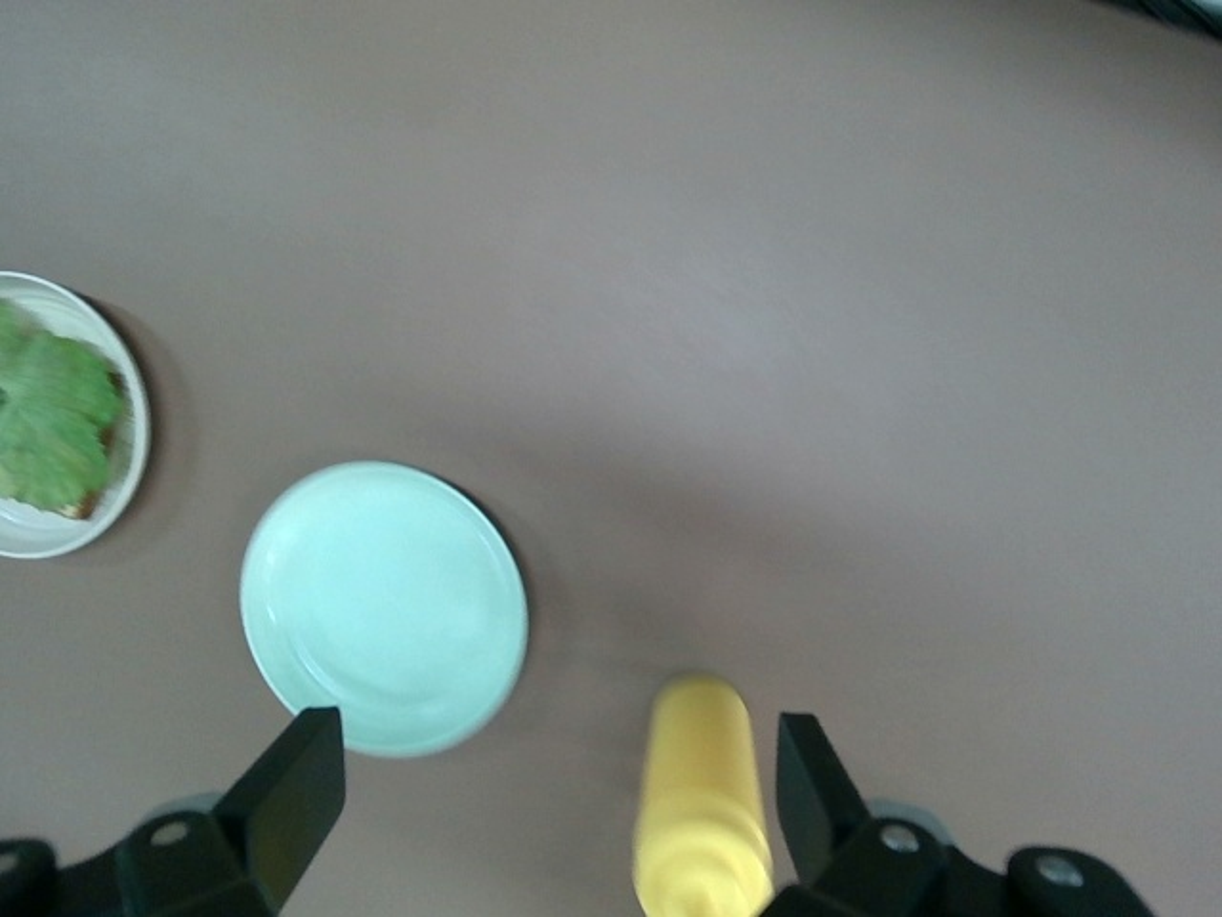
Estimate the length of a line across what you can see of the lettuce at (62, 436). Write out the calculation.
Physical span ≈ 11.9 cm
Opposite edges: (62, 339), (62, 507)
Span in pixels = 507 − 339 = 168 px
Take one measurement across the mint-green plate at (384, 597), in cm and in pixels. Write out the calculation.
Physical span ≈ 20.2 cm
Opposite edges: (258, 527), (510, 687)
Span in pixels = √((510 − 258)² + (687 − 527)²) = 299 px
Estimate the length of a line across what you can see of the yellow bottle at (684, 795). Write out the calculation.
Physical span ≈ 6.0 cm
Opposite edges: (642, 795), (758, 795)
Span in pixels = 758 − 642 = 116 px
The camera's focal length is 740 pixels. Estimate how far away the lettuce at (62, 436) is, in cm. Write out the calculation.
Distance from the camera = focal length × physical span / span in pixels = 740 × 11.9 / 168 = 52.4 cm
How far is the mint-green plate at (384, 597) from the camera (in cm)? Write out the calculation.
Distance from the camera = focal length × physical span / span in pixels = 740 × 20.2 / 299 = 50.0 cm
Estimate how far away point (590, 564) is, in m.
0.494
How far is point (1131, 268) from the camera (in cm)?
43.4
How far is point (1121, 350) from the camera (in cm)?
43.9
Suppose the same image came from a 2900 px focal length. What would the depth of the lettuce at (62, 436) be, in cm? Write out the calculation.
Distance from the camera = focal length × physical span / span in pixels = 2900 × 11.9 / 168 = 205.4 cm
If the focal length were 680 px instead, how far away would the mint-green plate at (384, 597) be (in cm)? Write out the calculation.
Distance from the camera = focal length × physical span / span in pixels = 680 × 20.2 / 299 = 45.9 cm
